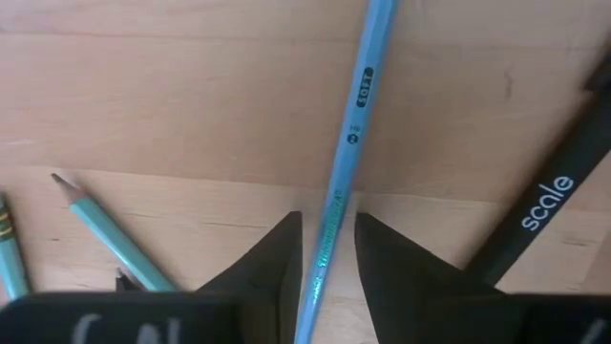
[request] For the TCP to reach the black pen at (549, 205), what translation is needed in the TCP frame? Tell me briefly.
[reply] Move 61 millimetres right, 15 millimetres up and 15 millimetres back.
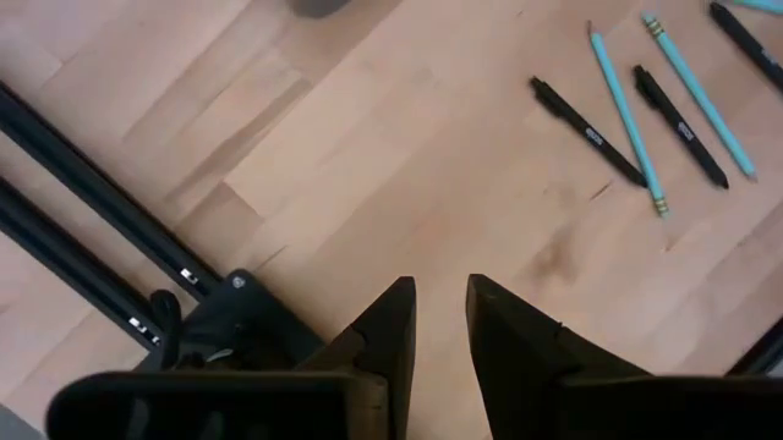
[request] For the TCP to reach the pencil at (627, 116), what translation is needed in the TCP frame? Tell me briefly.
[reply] Move 193 millimetres right, 26 millimetres up and 261 millimetres forward.
